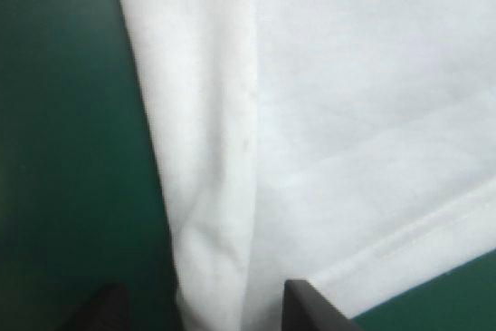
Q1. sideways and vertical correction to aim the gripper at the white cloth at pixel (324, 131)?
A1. Right: 3.2 cm / up: 4.5 cm.

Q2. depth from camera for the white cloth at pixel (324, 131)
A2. 12.4 cm.

